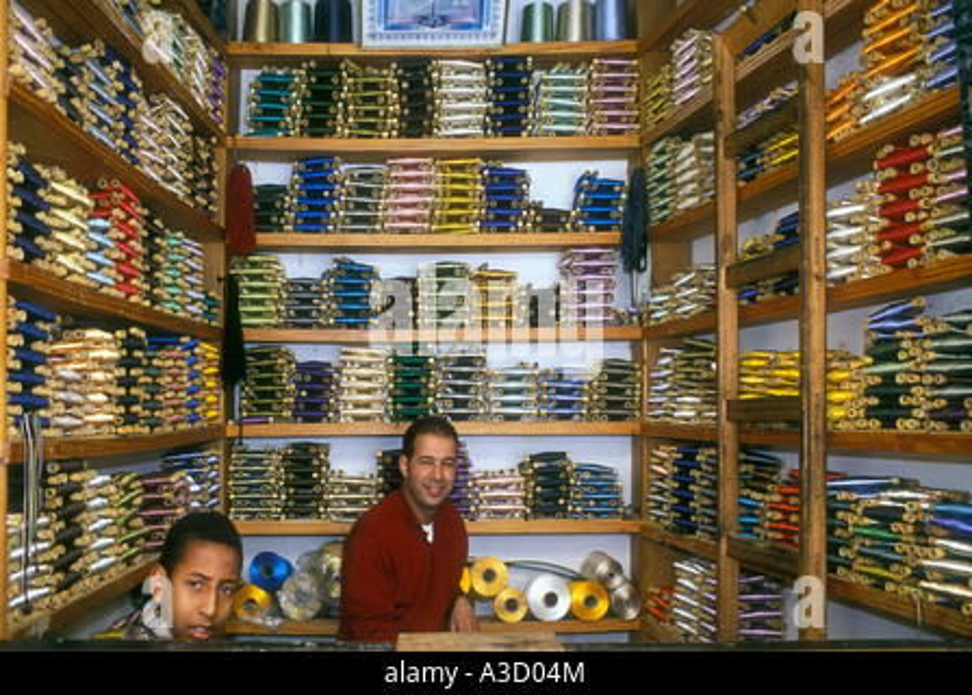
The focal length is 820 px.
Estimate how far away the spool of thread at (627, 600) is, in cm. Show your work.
Edge pixels: (625, 580), (625, 620)
True size ≈ 25.4 cm
Apparent size = 620 − 580 = 40 px
Depth = focal length × true size ÷ apparent size = 820 × 25.4 ÷ 40 = 520.7 cm
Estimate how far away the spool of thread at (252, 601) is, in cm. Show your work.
Edge pixels: (234, 601), (272, 601)
True size ≈ 23.7 cm
Apparent size = 272 − 234 = 38 px
Depth = focal length × true size ÷ apparent size = 820 × 23.7 ÷ 38 = 511.4 cm
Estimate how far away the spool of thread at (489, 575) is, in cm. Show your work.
Edge pixels: (488, 556), (488, 599)
True size ≈ 28.1 cm
Apparent size = 599 − 556 = 43 px
Depth = focal length × true size ÷ apparent size = 820 × 28.1 ÷ 43 = 535.9 cm
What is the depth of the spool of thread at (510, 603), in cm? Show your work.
Edge pixels: (510, 587), (510, 623)
True size ≈ 22.9 cm
Apparent size = 623 − 587 = 36 px
Depth = focal length × true size ÷ apparent size = 820 × 22.9 ÷ 36 = 521.6 cm
